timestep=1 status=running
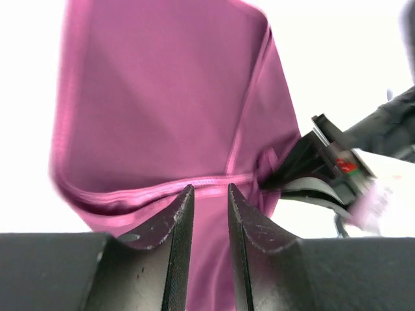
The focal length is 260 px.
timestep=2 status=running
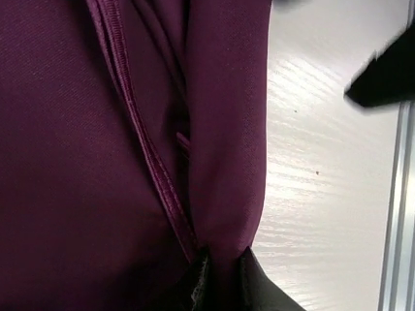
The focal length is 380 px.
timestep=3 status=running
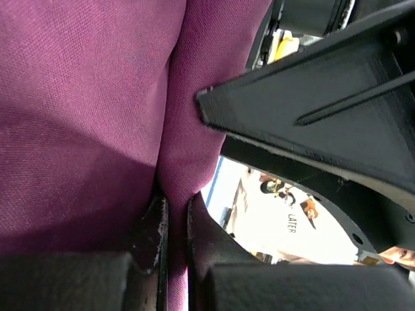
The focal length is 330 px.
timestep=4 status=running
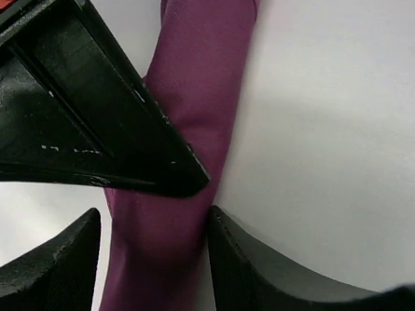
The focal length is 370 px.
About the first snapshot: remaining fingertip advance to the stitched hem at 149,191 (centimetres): 3.1
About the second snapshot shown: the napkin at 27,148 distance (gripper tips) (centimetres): 7.8
